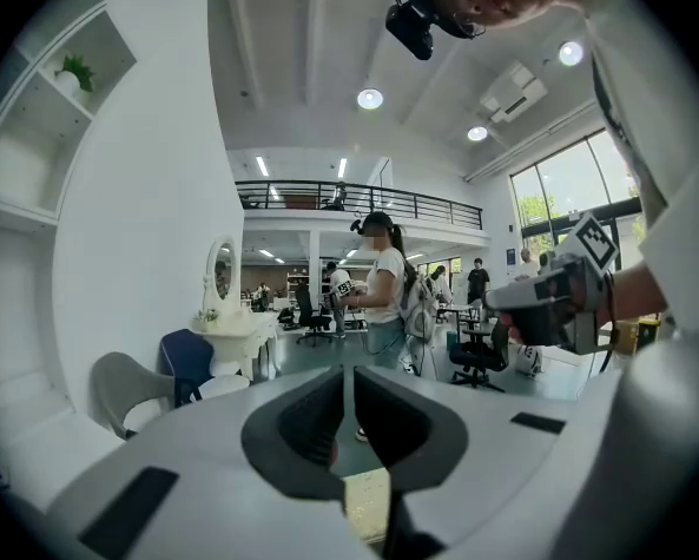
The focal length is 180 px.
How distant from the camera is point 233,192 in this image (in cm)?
177.7

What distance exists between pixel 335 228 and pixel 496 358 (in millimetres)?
4100

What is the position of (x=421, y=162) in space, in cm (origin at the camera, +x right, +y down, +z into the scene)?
(231.8, -377.9, 486.8)

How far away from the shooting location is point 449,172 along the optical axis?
5206 mm

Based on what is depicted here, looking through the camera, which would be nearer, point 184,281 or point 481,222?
point 184,281

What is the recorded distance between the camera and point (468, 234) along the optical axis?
15.646ft

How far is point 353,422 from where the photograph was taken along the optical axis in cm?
128.2

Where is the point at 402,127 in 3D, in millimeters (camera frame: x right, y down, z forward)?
(1644, -4665, 4347)

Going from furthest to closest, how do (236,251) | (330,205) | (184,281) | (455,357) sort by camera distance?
(330,205) > (236,251) > (455,357) > (184,281)

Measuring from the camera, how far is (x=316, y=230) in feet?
14.252

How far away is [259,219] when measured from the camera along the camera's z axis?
4379mm

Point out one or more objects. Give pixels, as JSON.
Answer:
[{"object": "oval mirror", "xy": [223, 272]}]

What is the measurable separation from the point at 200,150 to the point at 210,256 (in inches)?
36.34

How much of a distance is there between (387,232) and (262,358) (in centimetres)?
263.6

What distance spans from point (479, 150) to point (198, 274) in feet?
26.340

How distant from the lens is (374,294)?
101.7 centimetres

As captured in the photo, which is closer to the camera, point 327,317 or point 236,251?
point 236,251

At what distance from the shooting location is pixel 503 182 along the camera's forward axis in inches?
162.47
